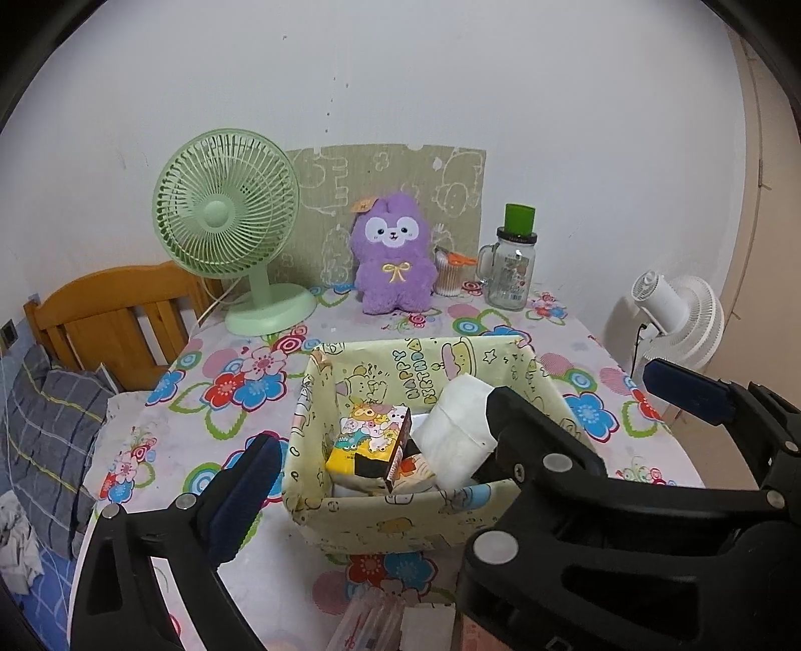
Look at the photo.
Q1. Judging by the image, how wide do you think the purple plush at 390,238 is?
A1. Roughly 122 mm

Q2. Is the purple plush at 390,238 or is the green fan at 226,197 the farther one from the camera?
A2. The purple plush

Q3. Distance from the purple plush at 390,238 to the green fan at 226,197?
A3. Roughly 270 mm

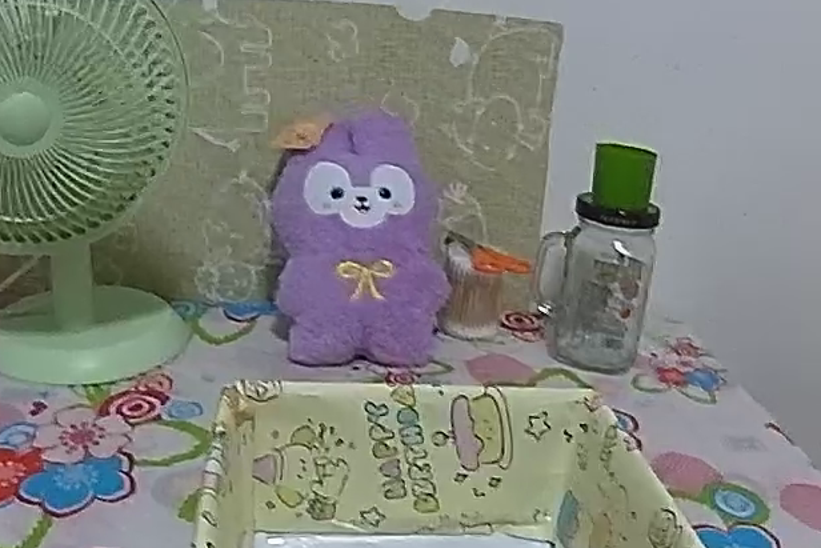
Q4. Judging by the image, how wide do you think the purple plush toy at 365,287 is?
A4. Roughly 123 mm

